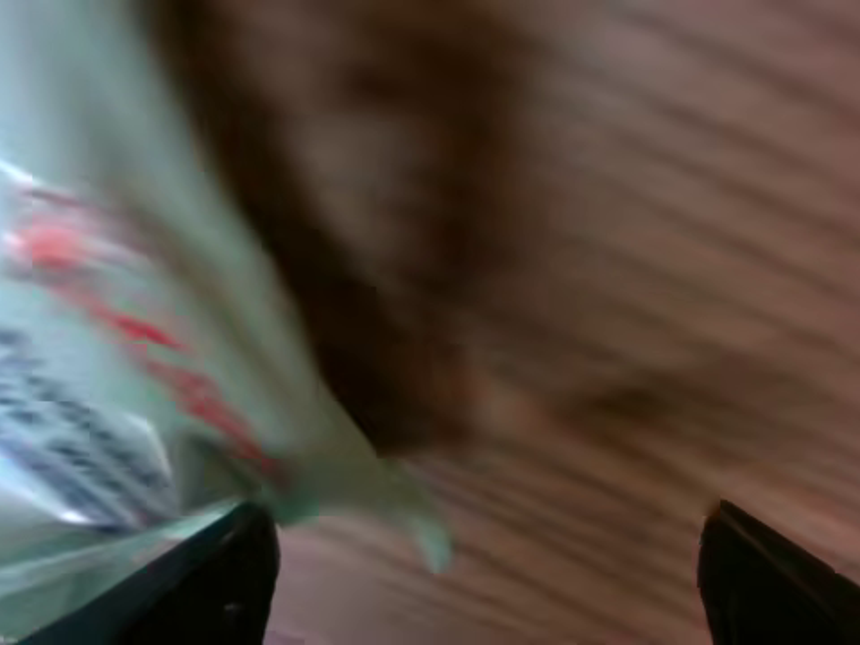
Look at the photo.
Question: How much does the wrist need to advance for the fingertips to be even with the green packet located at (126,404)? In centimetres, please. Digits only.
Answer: 0.9

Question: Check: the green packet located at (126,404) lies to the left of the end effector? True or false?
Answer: true

